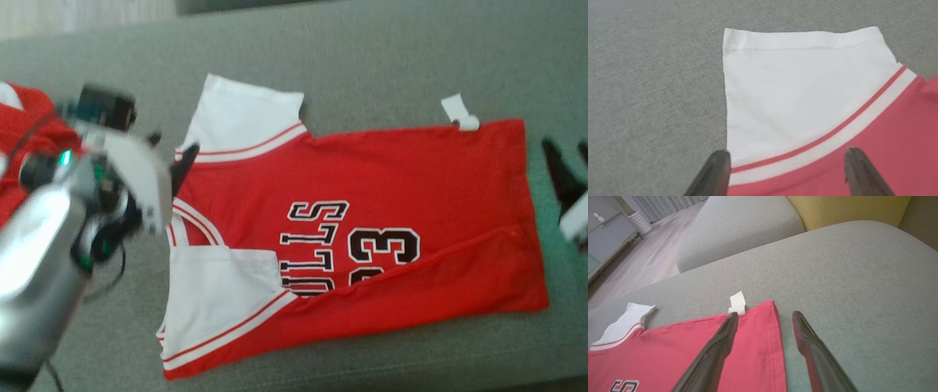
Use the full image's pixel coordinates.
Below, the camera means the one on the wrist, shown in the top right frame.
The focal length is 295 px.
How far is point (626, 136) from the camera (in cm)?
20.6
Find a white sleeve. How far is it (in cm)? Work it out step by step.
Position in the image: (797, 82)
Edges: (726, 97), (875, 93)
Span in pixels = sqrt((875 - 726)^2 + (97 - 93)^2) = 149 px
True span: about 11.7 cm
Distance = focal length * true span / span in pixels = 295 * 11.7 / 149 = 23.2 cm
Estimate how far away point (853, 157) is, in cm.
9.6
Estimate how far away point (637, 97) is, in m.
0.220
